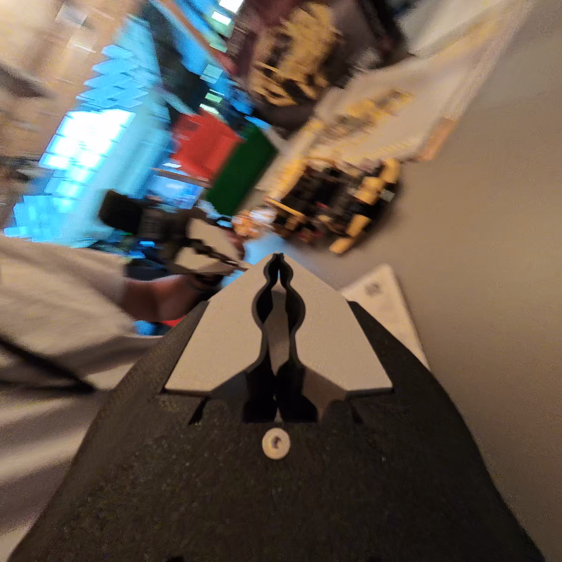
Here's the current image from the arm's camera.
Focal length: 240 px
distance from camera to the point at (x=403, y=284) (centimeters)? Around 18.5 cm.
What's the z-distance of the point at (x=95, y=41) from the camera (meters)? Around 3.869 m.
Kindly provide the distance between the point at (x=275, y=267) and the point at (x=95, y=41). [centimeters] Around 621.7 cm.
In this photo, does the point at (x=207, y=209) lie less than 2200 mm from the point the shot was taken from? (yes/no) Yes.
